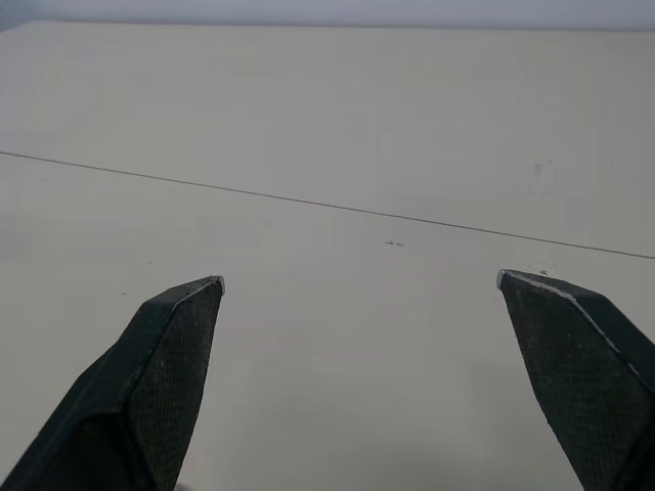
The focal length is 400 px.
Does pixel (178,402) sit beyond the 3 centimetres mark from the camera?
Yep
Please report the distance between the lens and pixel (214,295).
9.9 centimetres
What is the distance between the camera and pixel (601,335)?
6.5 centimetres
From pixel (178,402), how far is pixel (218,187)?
21.7 centimetres
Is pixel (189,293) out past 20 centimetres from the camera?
Nope
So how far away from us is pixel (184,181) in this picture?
28.2 centimetres
